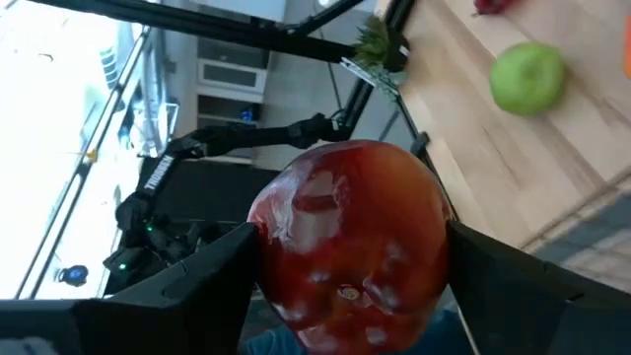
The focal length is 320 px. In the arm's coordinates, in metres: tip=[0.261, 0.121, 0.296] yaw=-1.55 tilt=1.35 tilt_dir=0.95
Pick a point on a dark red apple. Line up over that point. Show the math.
Dark red apple: pixel (351, 242)
Where the gripper would land: right of the picture
Offset right in the picture ≈ 0.023 m, after correcting for the viewing angle (in raw pixels, the point is left of the landing spot)
Offset up in the picture ≈ -0.004 m
Picture right, in the arm's axes = (cos(yaw), sin(yaw)) = (cos(-1.55), sin(-1.55)) = (0.021, -1.000)
Picture up, in the arm's axes = (-sin(yaw), cos(yaw)) = (1.000, 0.021)
Move = offset right × picture right + offset up × picture up = 0.023 × (0.021, -1.000) + (-0.004) × (1.000, 0.021) = (-0.004, -0.023) m
Target = tip + move = (0.261, 0.121) + (-0.004, -0.023) = (0.257, 0.098) m
Distance to move = √((-0.004)² + (-0.023)²) = 0.023 m
Lined up before the move (within 0.02 m)? 0.023 ≥ 0.02, so no
